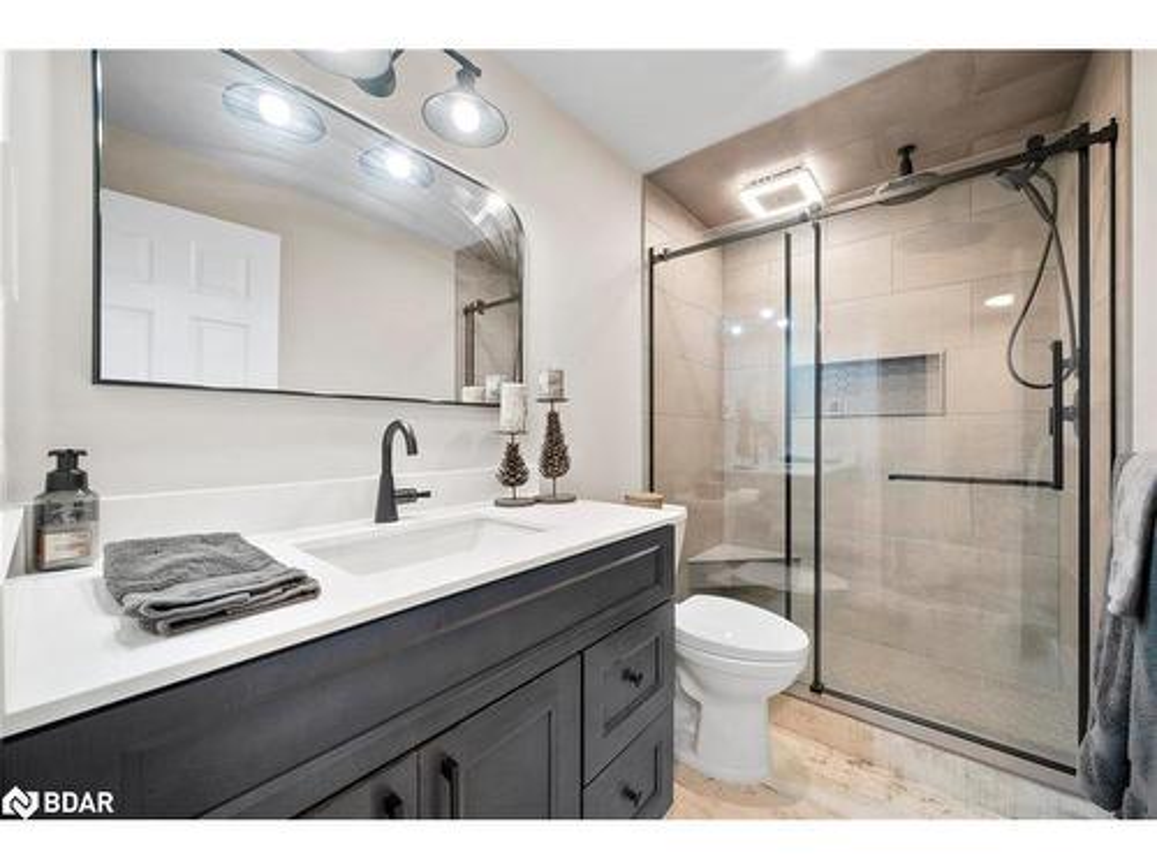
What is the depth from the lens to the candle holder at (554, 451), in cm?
159.3
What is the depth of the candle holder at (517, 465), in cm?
148.7
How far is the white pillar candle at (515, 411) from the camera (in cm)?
146.3
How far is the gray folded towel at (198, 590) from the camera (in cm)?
60.0
